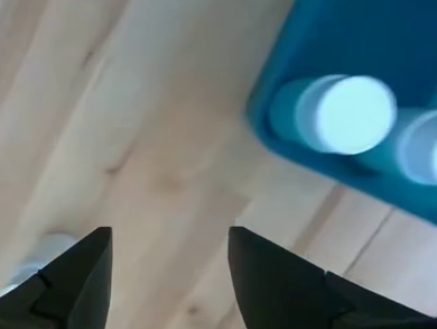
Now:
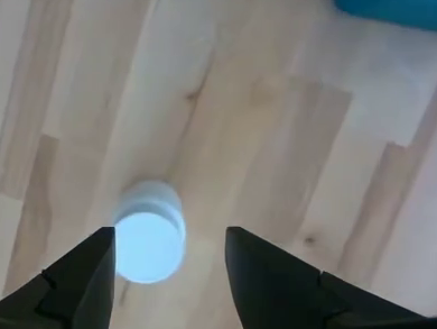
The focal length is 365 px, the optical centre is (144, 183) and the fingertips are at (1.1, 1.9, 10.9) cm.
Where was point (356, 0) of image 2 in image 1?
[262, 132]
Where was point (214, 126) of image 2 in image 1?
[128, 200]
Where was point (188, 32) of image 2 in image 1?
[118, 115]
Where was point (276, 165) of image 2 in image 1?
[176, 243]
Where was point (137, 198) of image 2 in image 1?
[52, 245]
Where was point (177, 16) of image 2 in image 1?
[111, 99]
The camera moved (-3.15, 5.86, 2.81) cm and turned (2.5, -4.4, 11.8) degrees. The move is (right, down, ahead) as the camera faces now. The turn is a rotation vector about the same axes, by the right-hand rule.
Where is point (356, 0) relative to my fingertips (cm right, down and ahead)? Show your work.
Match in image 1: (262, 132)
Lens distortion: small
With the camera's turn undone = (262, 132) rotated by (-2.5, 4.4, -11.8) degrees = (281, 121)
Shift in y = 121 − 0 = 121 px
Pixels from centre = 121 − 183 = -62 px
Depth = (focal length × move down − pixels from centre × move ahead) / shift = (365 × 5.86 − (-62) × 2.81) / 121 = (2138.9 − (-174.22)) / 121 = 2313.12 / 121 = 19.1 cm
Right of the camera ≈ 11.3 cm
Down from the camera ≈ -9.7 cm
Offset = (right, down, depth) − fingertips = (11.3, -9.7, 19.1) − (1.1, 1.9, 10.9) = (10.2, -11.6, 8.2) cm
Between the fingers? no
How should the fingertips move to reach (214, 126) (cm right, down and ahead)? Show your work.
Match in image 1: (128, 200)
Lens distortion: small
With the camera's turn undone = (128, 200) rotated by (-2.5, 4.4, -11.8) degrees = (161, 216)
Shift in y = 216 − 126 = 90 px
Pixels from centre = 216 − 183 = 33 px
Depth = (focal length × move down − pixels from centre × move ahead) / shift = (365 × 5.86 − 33 × 2.81) / 90 = (2138.9 − 92.73) / 90 = 2046.17 / 90 = 22.7 cm
Right of the camera = (x − centre x) × depth / focal length = (214 − 144) × 22.7 / 365 = 4.4 cm
Down from the camera = (y − centre y) × depth / focal length = (126 − 183) × 22.7 / 365 = -3.5 cm
Offset = (right, down, depth) − fingertips = (4.4, -3.5, 22.7) − (1.1, 1.9, 10.9) = (3.3, -5.4, 11.8) cm
Between the fingers? no
